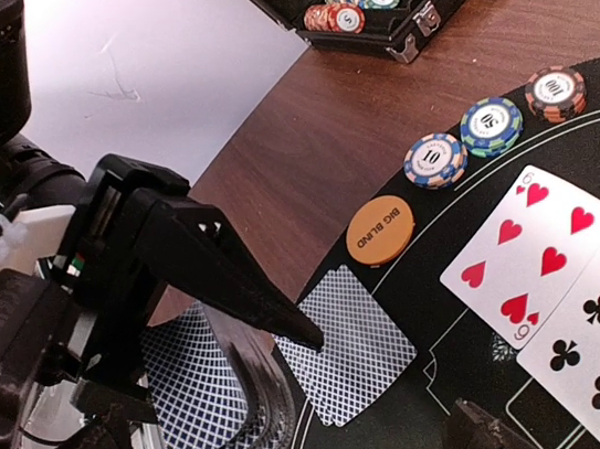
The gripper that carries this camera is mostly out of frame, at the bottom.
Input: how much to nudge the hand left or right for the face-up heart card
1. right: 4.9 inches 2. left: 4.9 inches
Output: 1
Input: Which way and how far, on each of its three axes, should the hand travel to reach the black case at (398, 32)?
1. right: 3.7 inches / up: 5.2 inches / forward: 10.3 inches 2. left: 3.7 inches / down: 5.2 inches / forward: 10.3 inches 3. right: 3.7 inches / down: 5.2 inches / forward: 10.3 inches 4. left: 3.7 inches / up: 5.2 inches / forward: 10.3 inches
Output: 1
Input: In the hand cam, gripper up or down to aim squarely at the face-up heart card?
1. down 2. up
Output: 2
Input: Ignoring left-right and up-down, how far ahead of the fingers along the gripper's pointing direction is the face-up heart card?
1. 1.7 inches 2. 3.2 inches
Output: 2
